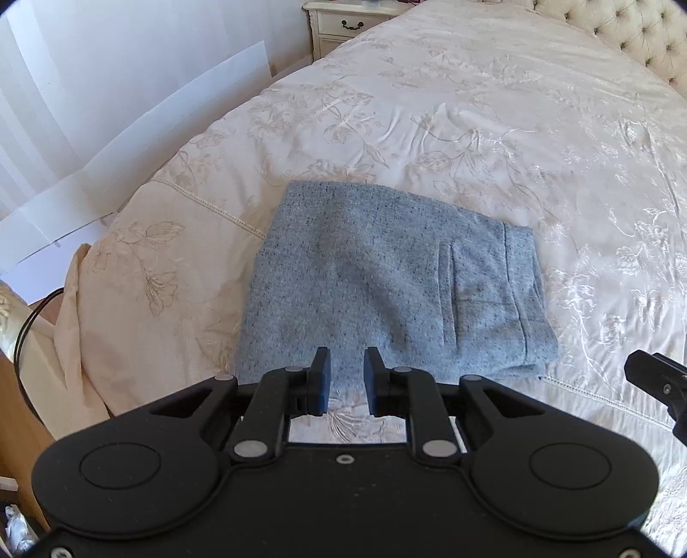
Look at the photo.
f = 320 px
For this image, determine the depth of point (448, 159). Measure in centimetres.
41.5 centimetres.
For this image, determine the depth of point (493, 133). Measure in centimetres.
44.5 centimetres.
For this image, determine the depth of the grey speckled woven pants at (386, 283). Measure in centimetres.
27.7 centimetres.
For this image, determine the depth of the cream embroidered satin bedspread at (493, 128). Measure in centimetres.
45.1 centimetres.
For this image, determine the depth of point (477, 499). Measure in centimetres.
4.4 centimetres.
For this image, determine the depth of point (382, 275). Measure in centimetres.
28.1 centimetres.
